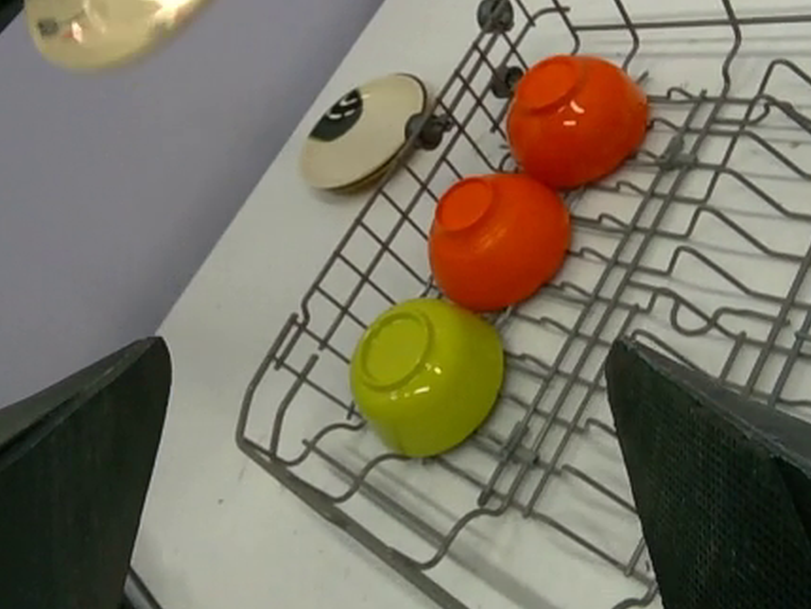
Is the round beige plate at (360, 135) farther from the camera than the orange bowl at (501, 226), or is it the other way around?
The round beige plate
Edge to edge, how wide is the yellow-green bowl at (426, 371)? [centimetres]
About 10.2 cm
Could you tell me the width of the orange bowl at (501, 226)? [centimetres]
About 9.8 cm
